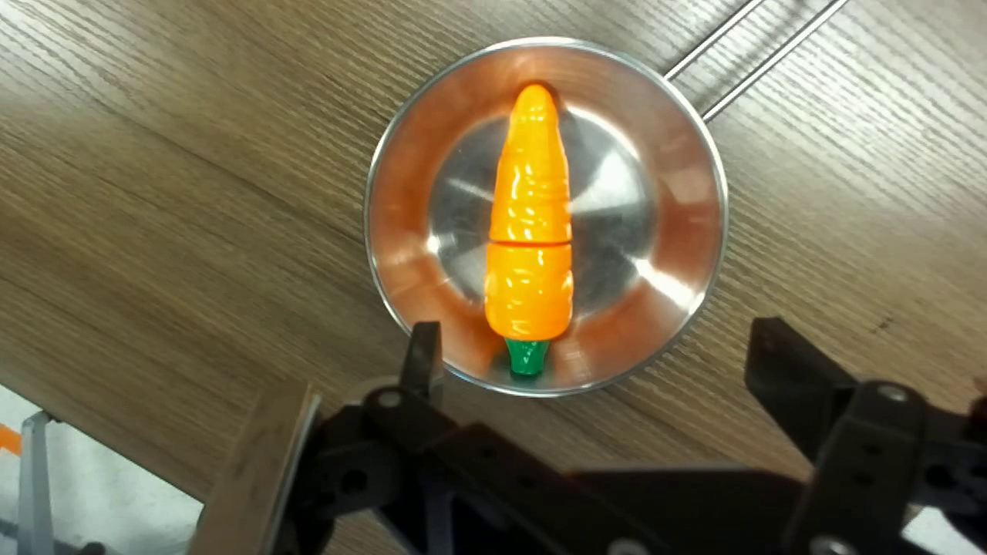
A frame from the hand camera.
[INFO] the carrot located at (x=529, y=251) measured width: 2.9 cm
